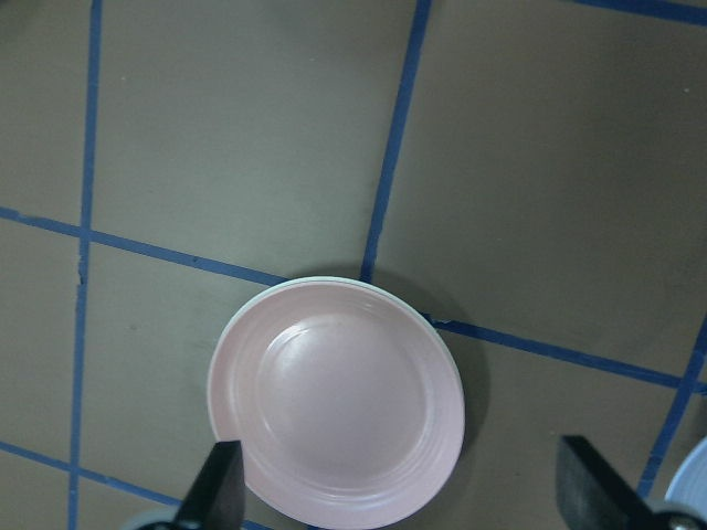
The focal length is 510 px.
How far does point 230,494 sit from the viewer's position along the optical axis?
0.133 metres

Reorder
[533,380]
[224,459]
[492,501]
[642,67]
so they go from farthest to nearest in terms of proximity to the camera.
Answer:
[492,501] > [533,380] > [642,67] > [224,459]

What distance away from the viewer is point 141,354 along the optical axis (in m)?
0.455

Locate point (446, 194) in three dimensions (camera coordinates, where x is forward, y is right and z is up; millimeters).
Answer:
(374, 66, 53)

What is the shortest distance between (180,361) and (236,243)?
122 mm

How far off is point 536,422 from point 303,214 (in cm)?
24.4

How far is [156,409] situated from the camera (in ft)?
1.526

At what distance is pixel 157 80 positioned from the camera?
1.292ft

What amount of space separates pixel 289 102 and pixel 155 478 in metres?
0.367

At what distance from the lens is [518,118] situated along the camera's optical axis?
35.3 centimetres

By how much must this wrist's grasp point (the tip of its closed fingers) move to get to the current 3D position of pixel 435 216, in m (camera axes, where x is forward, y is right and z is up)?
(0.219, 0.046, 0.095)

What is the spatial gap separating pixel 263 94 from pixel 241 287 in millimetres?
153

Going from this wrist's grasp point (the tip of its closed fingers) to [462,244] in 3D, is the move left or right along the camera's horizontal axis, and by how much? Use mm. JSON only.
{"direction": "right", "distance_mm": 66}

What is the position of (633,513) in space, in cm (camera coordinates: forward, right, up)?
(11.1, 6.0, -5.4)

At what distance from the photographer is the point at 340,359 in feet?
1.351

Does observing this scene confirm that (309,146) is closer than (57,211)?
Yes

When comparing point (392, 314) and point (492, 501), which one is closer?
point (392, 314)

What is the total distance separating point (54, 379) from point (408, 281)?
0.346 metres

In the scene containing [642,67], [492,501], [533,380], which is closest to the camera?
[642,67]

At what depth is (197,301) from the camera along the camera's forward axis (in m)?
0.432

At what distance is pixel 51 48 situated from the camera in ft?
1.323

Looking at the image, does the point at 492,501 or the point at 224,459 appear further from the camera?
the point at 492,501

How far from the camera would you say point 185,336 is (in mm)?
442

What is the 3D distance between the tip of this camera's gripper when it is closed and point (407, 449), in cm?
27.5

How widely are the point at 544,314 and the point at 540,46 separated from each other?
0.612ft

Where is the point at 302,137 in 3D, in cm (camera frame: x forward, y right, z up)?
(38.3, -4.1, 9.7)

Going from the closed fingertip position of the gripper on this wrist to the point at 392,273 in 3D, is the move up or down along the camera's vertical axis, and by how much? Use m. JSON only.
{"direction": "up", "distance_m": 0.053}
